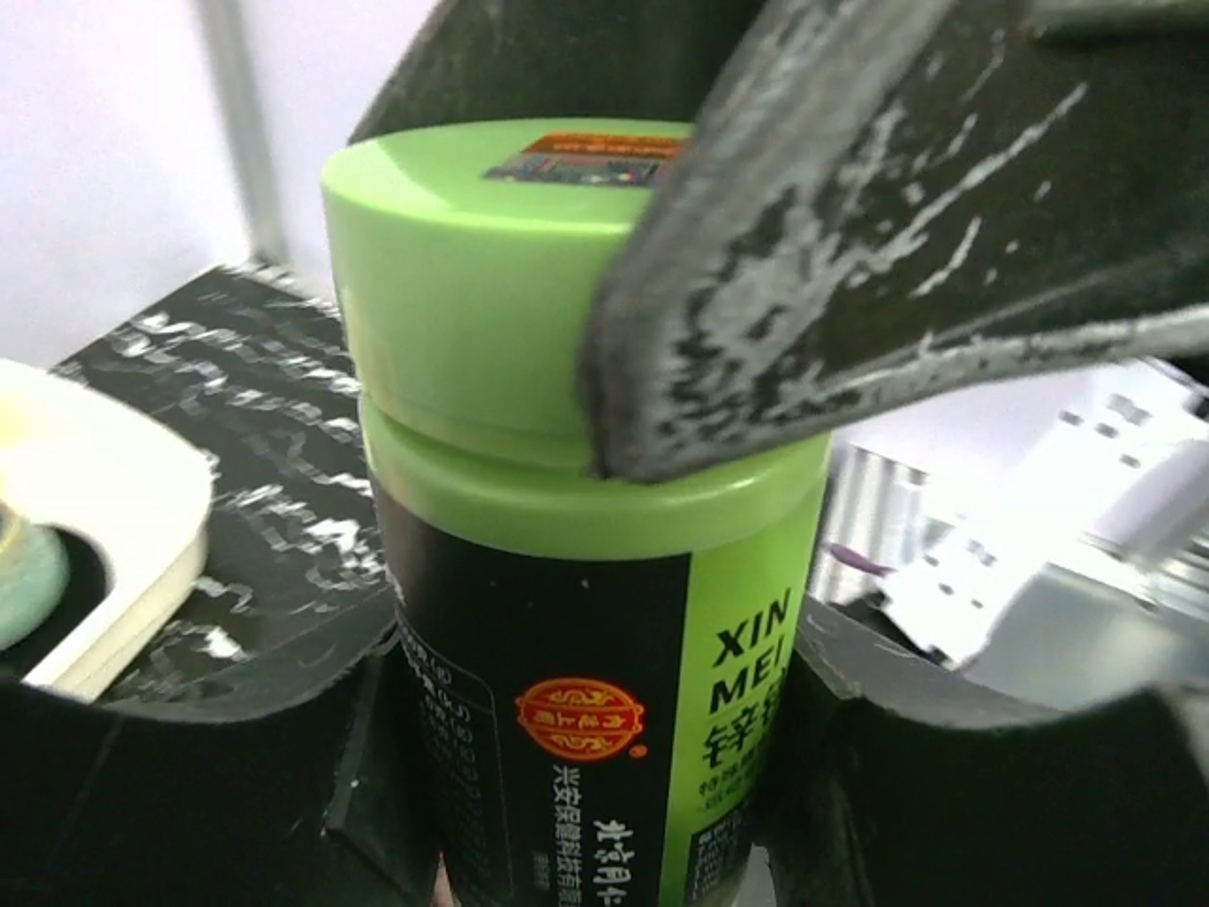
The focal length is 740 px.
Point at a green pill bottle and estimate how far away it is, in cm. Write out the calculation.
Pixel: (597, 628)
Edge pixels: (385, 550), (824, 473)
Size in the image = sqrt((824 - 385)**2 + (550 - 473)**2) = 446 px
Actual size ~ 4.5 cm
Distance from the camera = focal length * actual size / size in the image = 740 * 4.5 / 446 = 7.5 cm
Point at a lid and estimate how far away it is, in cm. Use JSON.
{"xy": [476, 235], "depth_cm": 5.2}
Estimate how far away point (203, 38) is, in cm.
72.4
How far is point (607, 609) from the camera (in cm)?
6.8
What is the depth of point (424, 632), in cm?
7.8
